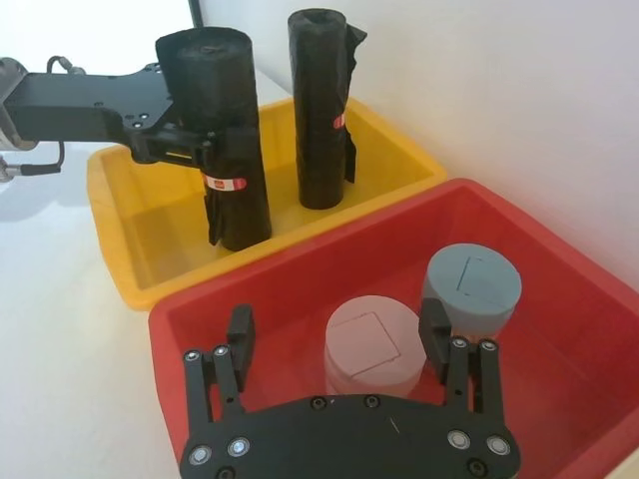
(1) In this picture, how far from the camera is pixel column 346, row 339, in centimetres? No need to be exact.
Solution: approx. 18 cm
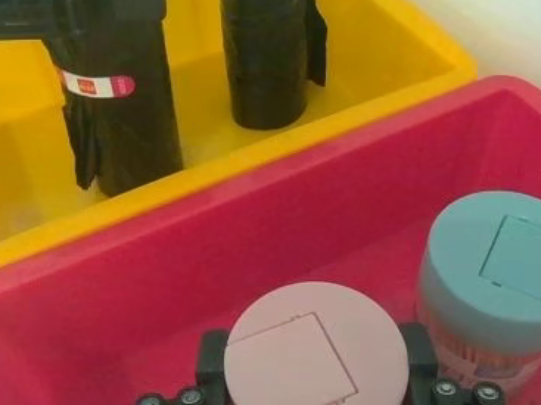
(2) In this picture, how far from the camera is pixel column 192, row 206, in centimetres? No need to be exact.
Solution: approx. 20 cm
